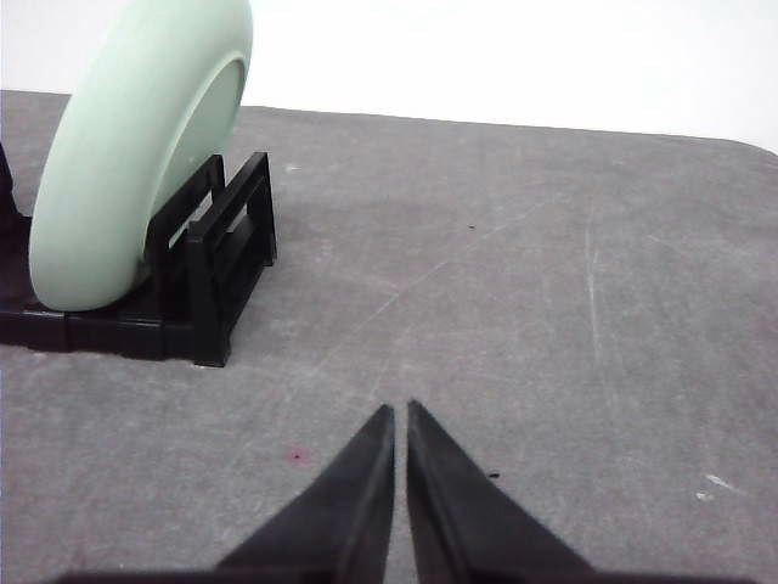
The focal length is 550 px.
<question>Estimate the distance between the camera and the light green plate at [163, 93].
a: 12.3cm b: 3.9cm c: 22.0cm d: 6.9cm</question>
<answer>c</answer>
